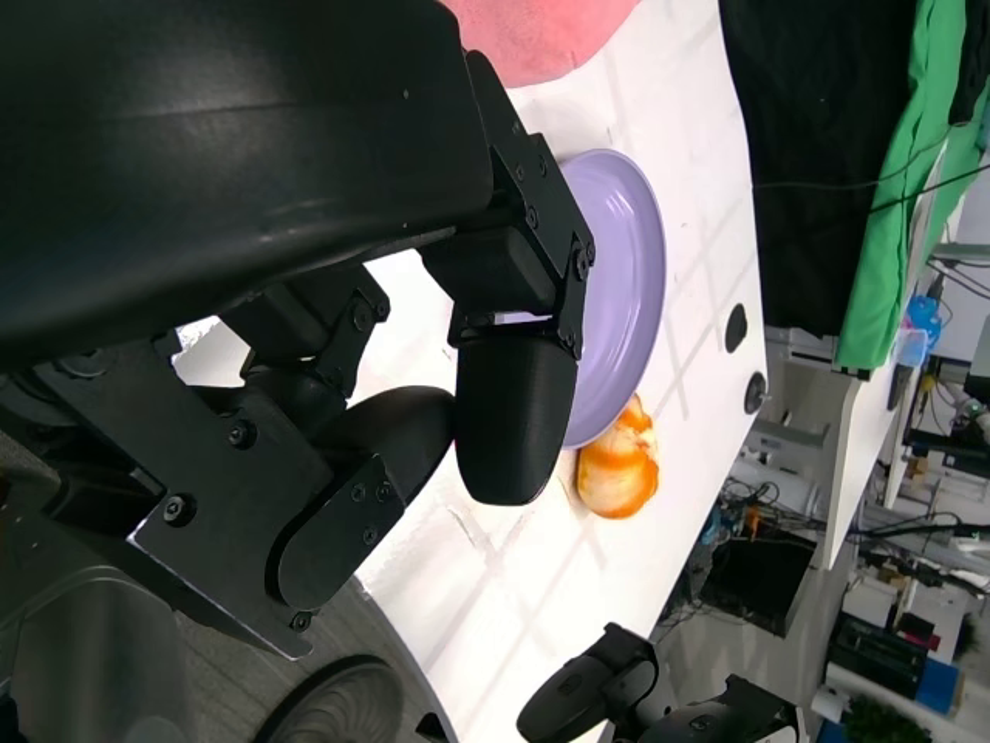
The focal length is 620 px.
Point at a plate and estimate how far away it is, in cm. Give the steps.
Pixel: (619, 279)
Endpoints: (612, 150), (615, 418)
Size in the image = sqrt((615 - 612)^2 + (418 - 150)^2) = 268 px
Real size: about 19.8 cm
Distance from the camera = focal length * real size / size in the image = 620 * 19.8 / 268 = 45.8 cm
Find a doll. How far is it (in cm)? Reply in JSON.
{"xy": [619, 471], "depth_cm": 47.6}
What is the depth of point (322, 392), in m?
0.12
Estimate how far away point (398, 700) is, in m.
1.56
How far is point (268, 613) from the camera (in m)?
0.09
